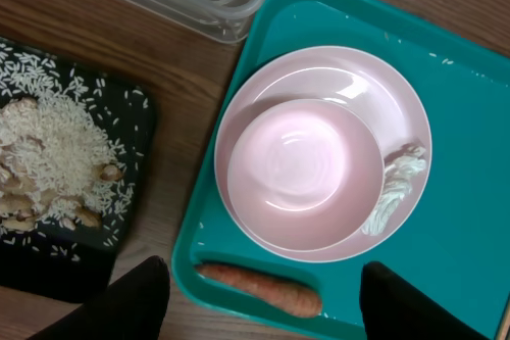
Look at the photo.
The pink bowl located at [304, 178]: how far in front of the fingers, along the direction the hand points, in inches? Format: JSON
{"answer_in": 7.3}

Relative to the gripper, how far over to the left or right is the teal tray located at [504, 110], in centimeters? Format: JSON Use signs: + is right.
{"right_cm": 22.3}

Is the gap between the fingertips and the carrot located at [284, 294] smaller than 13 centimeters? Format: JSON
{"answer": false}

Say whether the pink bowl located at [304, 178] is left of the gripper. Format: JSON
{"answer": false}

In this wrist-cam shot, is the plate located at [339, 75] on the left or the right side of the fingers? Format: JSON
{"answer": "right"}

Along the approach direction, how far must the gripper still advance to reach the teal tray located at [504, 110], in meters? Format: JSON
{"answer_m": 0.224}

